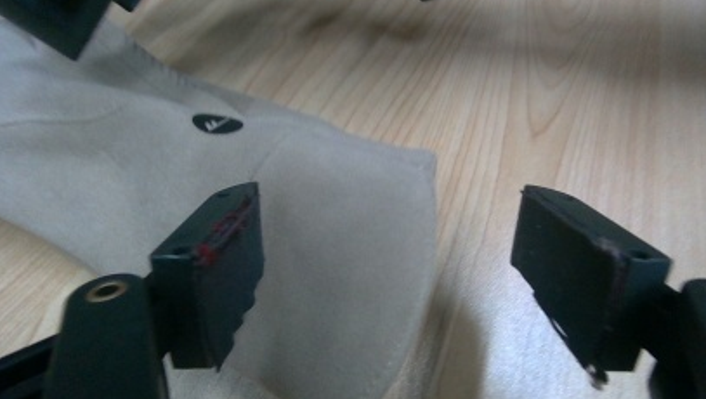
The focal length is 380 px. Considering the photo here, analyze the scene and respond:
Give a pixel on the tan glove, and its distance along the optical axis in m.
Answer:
(117, 181), 0.133 m

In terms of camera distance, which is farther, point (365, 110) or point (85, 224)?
point (365, 110)

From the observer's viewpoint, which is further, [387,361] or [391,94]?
[391,94]

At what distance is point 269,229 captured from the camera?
117 mm

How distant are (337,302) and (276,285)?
18 millimetres

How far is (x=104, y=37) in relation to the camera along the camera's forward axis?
186 millimetres

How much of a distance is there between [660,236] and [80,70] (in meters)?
0.247

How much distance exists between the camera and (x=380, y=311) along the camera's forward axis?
0.333ft

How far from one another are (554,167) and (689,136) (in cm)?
6.1

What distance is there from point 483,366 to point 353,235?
54mm

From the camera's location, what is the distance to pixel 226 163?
0.442 feet

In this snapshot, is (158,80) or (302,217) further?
(158,80)

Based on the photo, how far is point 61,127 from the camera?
0.146 metres

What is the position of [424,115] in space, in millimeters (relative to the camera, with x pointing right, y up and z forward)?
(30, 36, 160)

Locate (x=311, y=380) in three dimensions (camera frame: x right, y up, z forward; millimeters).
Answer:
(-10, -45, 94)

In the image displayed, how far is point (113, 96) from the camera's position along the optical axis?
0.158 m

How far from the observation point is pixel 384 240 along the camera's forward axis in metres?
0.114

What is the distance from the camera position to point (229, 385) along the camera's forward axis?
0.308 ft
